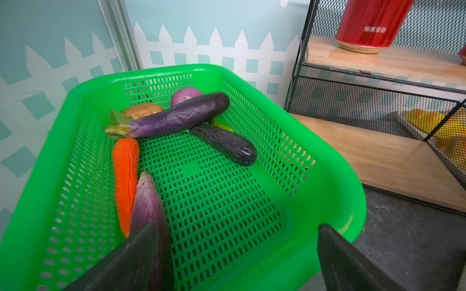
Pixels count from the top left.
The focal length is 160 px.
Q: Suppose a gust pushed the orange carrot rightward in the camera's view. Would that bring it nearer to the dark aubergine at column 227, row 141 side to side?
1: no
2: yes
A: 2
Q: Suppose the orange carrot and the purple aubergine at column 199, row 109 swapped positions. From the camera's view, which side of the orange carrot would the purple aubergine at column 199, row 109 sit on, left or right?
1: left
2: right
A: 1
